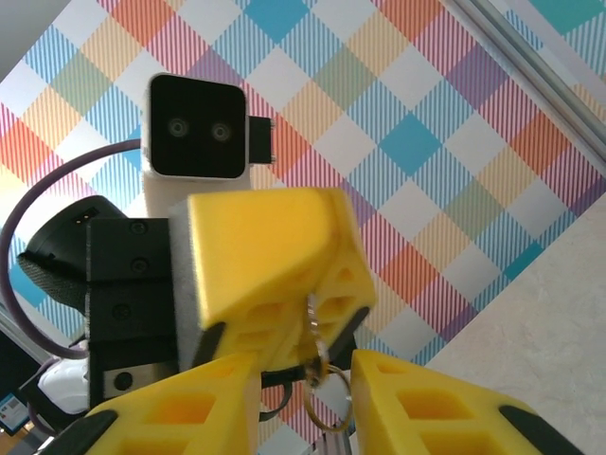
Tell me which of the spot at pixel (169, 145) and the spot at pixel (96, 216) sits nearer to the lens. The spot at pixel (169, 145).
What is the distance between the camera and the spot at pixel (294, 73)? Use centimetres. 68.4 centimetres.
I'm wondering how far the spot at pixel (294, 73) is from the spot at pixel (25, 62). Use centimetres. 50.0 centimetres.
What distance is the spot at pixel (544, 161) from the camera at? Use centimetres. 70.0 centimetres.
